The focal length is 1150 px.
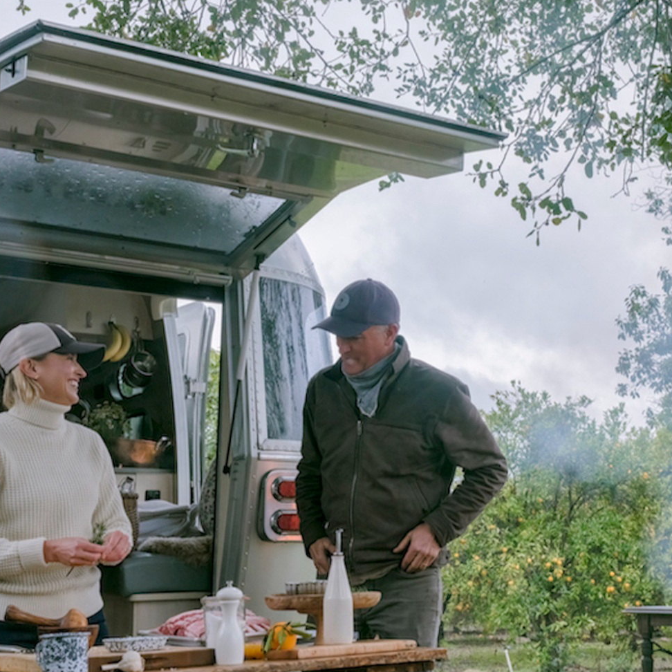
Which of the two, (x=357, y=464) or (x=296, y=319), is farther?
(x=296, y=319)

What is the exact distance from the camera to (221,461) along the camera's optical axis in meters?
4.55

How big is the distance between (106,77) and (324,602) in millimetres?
1483

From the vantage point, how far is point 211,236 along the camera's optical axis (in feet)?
15.0

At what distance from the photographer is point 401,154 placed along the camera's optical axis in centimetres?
348

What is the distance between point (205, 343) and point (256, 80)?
7.25 ft

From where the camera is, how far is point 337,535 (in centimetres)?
309

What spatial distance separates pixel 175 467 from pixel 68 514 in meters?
2.75

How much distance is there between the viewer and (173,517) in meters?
5.18

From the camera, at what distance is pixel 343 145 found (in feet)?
11.2

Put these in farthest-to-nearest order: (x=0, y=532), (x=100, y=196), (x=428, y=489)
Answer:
(x=100, y=196), (x=428, y=489), (x=0, y=532)

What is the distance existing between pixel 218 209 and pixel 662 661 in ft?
25.6

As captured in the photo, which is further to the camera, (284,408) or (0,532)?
(284,408)

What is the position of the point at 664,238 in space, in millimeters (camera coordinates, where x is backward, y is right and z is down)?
(-13820, 3949, -1169)

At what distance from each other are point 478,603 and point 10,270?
720 centimetres

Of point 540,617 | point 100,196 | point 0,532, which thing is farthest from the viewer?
point 540,617

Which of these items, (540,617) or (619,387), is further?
(619,387)

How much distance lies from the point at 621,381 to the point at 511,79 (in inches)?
215

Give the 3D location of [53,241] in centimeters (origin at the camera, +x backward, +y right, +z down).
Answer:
(-447, -109, -37)

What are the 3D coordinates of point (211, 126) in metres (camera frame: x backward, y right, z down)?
(-3.36, -0.36, -0.61)

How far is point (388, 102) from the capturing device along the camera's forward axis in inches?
128

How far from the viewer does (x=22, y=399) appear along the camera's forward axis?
10.4 feet

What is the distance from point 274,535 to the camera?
430 centimetres
